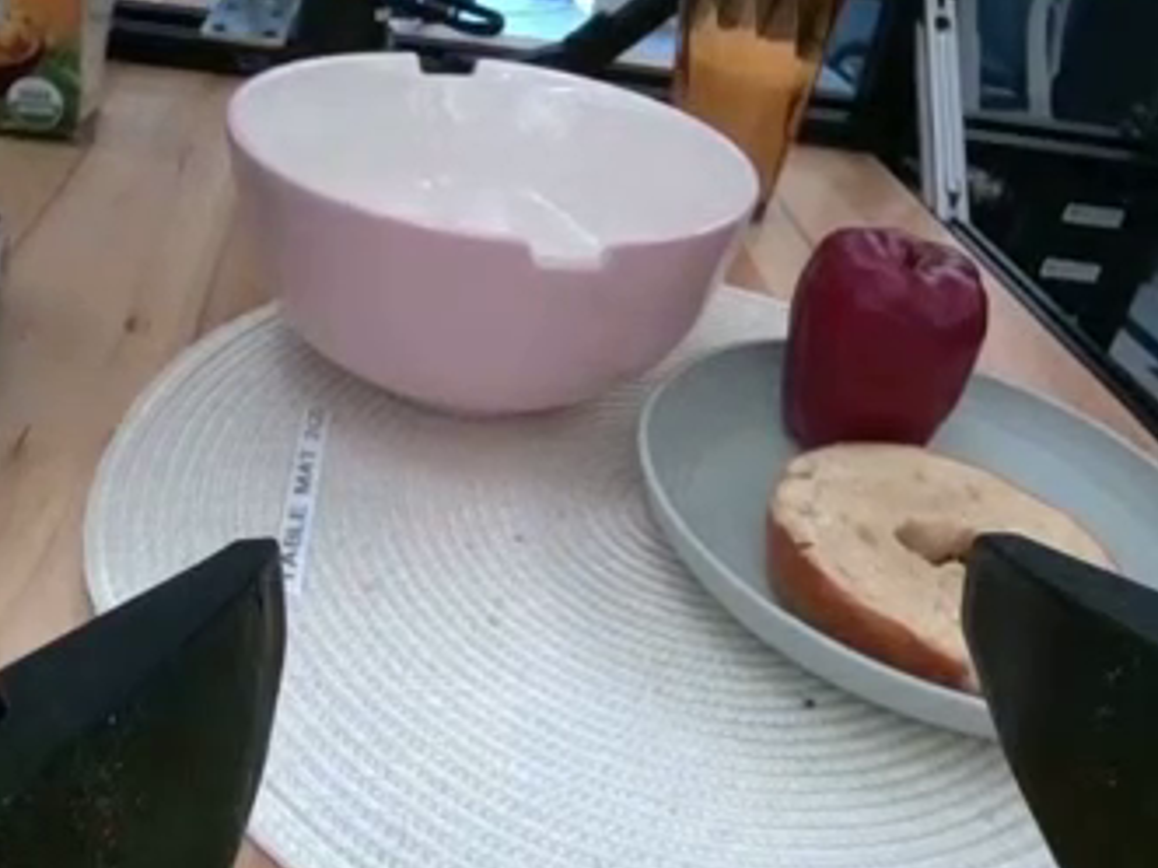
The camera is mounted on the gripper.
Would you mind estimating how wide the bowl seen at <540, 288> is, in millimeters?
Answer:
150 millimeters
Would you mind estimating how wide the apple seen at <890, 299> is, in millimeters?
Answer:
63 millimeters
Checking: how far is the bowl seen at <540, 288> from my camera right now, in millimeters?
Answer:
332 millimeters
